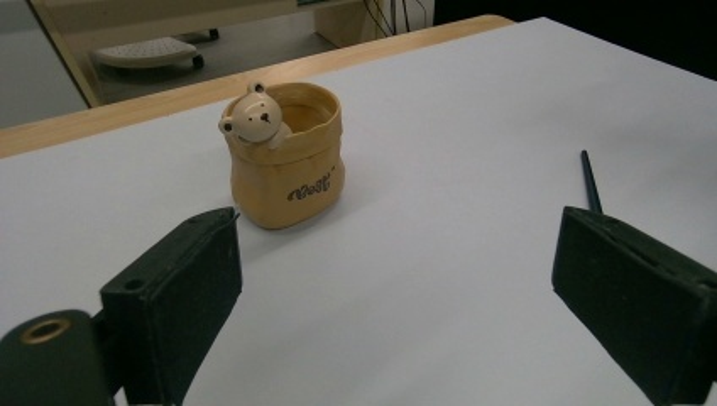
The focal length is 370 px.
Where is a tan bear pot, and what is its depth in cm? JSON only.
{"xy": [281, 156], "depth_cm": 22.4}
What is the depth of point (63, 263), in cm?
24.2
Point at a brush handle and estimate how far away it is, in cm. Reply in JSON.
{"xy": [589, 180], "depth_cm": 30.8}
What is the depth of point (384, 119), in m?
0.38
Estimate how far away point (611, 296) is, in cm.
7.6
